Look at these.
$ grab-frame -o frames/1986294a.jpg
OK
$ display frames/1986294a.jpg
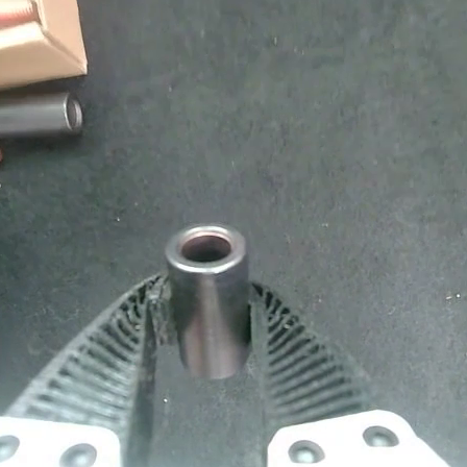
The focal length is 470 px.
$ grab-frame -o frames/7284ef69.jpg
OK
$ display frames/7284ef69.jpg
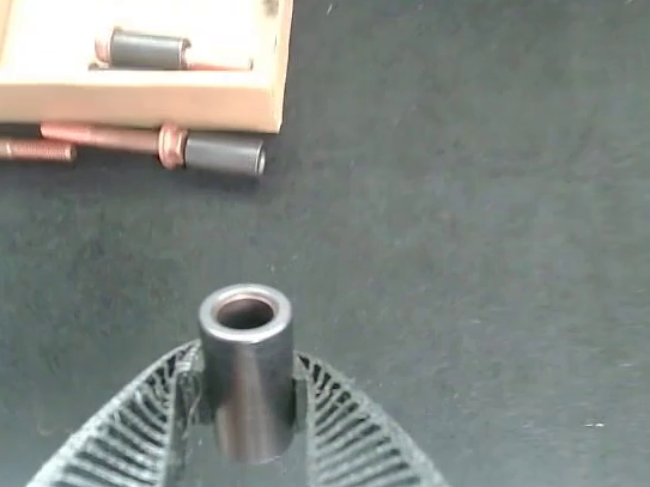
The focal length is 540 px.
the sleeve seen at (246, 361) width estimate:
2 centimetres
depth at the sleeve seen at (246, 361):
11 centimetres
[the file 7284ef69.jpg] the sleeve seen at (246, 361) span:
4 centimetres
